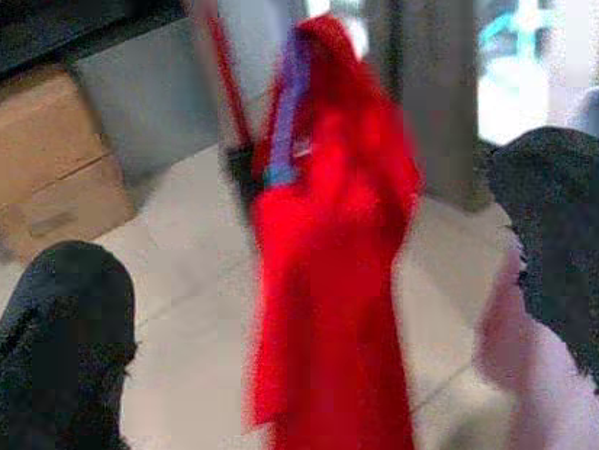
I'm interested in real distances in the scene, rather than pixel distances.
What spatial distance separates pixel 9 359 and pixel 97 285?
0.071 feet

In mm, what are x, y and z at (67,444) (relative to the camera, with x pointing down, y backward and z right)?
(26, -71, -28)

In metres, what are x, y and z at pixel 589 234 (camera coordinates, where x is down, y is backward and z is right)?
(0.001, -0.078, 0.037)

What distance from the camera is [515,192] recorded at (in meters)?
0.10

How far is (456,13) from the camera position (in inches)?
40.39

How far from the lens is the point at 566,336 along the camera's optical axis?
3.52 inches

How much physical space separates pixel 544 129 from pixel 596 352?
0.114 ft

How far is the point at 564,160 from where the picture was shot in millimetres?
85

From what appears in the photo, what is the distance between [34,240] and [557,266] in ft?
4.64

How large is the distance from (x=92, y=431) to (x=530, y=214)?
70mm

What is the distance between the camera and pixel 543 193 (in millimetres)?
88

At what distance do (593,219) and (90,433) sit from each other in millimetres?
69

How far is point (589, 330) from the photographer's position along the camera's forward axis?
0.267 ft

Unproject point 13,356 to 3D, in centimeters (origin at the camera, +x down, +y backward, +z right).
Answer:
(1.6, -7.1, -3.5)

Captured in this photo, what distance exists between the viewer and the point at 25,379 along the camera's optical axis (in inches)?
2.77

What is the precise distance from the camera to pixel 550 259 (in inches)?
3.49

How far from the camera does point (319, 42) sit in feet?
1.09
